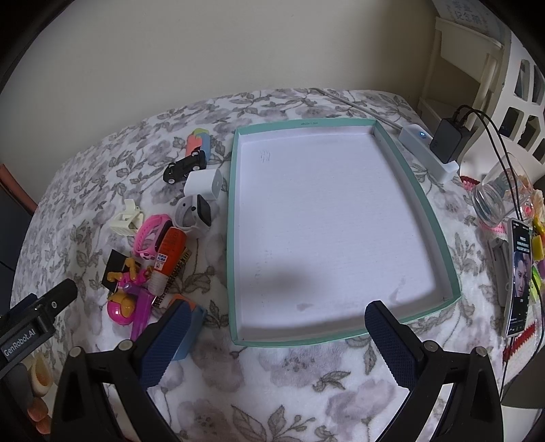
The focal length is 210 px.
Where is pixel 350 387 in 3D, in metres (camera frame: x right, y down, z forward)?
(0.070, 0.140, 0.153)

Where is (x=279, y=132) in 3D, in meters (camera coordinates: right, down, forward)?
(0.006, -0.169, 0.299)

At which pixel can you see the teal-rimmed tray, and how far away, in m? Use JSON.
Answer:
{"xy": [232, 238], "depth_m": 0.209}

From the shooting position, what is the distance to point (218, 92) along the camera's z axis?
42.0 cm

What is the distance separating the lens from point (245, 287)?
20.8 centimetres

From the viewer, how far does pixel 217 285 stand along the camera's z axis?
0.21 metres

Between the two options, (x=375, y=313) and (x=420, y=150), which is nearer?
(x=375, y=313)

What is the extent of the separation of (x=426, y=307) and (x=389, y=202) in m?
0.14

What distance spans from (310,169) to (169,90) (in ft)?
1.51

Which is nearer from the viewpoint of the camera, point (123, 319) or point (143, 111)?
point (123, 319)

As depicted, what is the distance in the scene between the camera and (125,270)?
0.20 meters

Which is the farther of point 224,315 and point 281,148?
point 281,148

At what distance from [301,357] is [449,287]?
0.18 meters

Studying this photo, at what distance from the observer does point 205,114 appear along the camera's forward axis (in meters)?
0.38

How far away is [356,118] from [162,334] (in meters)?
0.36

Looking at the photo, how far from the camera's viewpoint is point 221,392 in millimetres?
162

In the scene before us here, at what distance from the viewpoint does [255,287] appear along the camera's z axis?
8.16 inches

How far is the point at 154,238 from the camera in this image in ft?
0.75
